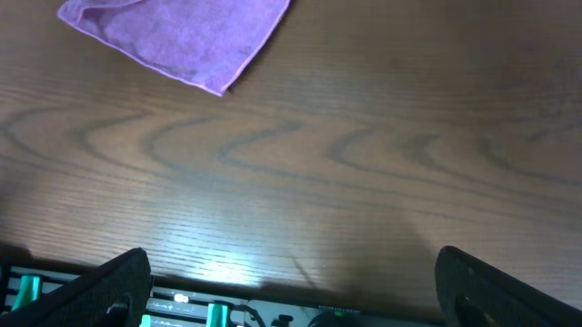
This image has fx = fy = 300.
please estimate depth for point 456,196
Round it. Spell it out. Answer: thirty-four centimetres
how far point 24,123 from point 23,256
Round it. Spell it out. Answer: seventeen centimetres
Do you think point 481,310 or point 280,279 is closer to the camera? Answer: point 481,310
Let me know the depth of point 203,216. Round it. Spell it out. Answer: thirty-six centimetres
